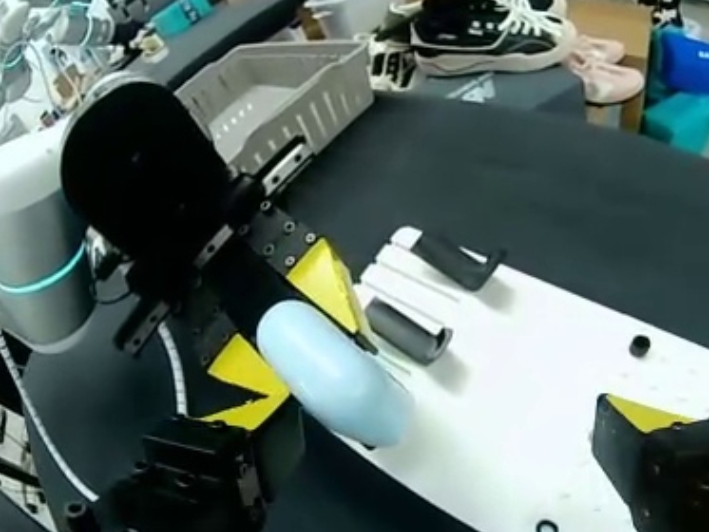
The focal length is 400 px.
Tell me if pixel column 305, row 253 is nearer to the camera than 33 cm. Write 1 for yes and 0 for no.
1
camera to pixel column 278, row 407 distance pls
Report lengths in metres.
about 0.105 m
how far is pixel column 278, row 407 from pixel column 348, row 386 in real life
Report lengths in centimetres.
about 2.2 cm
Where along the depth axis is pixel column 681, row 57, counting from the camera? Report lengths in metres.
about 0.746 m
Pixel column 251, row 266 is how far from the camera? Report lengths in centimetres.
about 15.5 cm
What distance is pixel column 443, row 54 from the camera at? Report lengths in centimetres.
about 61.4 cm
